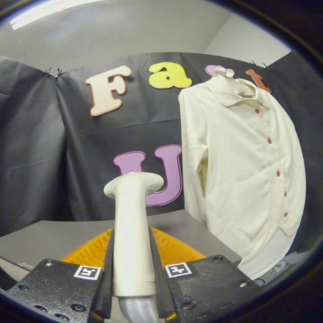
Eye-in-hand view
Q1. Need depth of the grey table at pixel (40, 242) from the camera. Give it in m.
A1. I'd say 0.202 m.

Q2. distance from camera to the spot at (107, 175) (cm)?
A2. Roughly 65.4 cm from the viewpoint.

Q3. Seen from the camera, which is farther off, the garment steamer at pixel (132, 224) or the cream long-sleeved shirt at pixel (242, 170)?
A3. The cream long-sleeved shirt lies farther out.

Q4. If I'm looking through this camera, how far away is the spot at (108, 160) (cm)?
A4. Somewhere near 65.5 cm.

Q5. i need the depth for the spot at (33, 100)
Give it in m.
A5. Depth: 0.446 m.

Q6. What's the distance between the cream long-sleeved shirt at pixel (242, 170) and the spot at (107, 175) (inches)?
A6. Just about 22.4 in.

